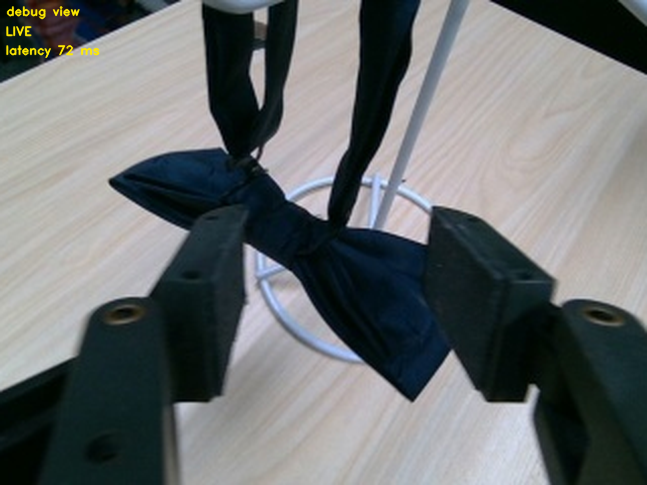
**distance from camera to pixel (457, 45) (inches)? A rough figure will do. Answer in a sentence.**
It's roughly 17 inches from the lens.

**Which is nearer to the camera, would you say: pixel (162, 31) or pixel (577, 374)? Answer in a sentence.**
That would be pixel (577, 374).

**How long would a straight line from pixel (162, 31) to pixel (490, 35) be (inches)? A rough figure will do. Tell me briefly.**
Looks like 13 inches.

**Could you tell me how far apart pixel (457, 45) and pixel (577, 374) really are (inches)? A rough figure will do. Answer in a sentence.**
They're about 17 inches apart.

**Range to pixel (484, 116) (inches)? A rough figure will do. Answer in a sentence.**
I'd say 15 inches.

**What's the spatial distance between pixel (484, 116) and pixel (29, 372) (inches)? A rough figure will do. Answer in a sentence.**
The distance is about 15 inches.

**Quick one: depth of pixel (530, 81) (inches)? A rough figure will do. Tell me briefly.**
Close to 16 inches.

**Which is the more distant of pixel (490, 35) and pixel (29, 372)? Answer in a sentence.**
Pixel (490, 35) is the farther one.

